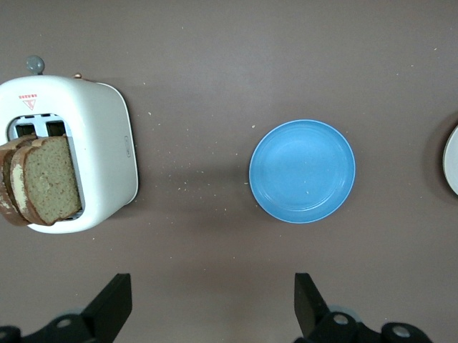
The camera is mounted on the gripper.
[request] In this image, is the blue plate narrower than 400 mm?
[reply] yes
[request] the tan bread slice at (44,180) how wide
Report lengths in mm. Number only.
[reply] 78
[request] Distance of the white toaster from the lens (mm)? Number only.
[reply] 361
[request] Could you work out the distance between the white toaster at (45,105) and the blue plate at (303,168) (mm)? Number only.
[reply] 428
[request] i need the depth for the tan bread slice at (44,180)
Report lengths in mm. Number only.
[reply] 337
